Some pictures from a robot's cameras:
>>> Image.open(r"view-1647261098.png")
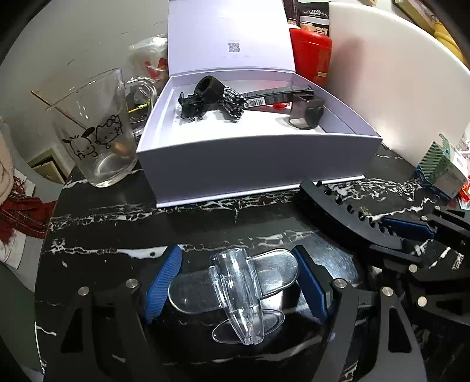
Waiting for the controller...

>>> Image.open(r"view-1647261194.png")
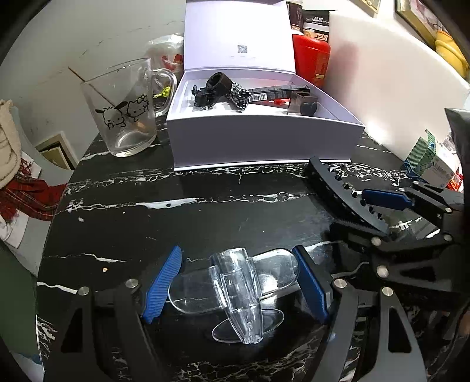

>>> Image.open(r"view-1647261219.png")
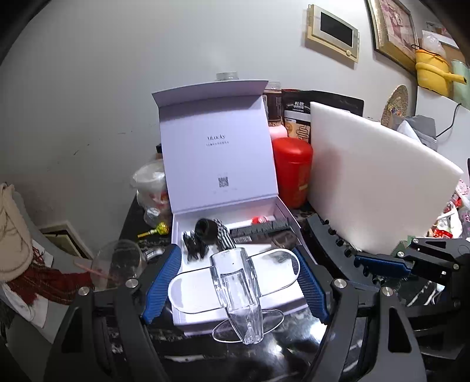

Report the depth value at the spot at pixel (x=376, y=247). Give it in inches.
10.9
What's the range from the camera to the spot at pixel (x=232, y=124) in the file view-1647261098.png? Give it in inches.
8.9
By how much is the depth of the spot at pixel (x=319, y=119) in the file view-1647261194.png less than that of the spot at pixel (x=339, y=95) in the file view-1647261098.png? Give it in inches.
5.0
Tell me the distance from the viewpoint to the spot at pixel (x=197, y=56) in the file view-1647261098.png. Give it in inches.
8.9
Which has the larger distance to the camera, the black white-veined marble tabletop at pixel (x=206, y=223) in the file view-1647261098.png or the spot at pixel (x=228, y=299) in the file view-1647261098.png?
black white-veined marble tabletop at pixel (x=206, y=223) in the file view-1647261098.png
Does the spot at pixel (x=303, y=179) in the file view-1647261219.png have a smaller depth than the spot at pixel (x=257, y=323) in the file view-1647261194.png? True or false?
false
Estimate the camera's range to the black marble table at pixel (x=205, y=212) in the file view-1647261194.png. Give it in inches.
6.0
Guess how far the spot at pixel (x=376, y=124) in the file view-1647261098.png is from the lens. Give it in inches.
9.0
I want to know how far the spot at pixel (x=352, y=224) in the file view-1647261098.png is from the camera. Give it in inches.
4.6
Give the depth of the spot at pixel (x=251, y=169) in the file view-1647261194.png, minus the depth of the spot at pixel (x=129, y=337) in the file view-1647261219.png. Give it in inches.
5.7
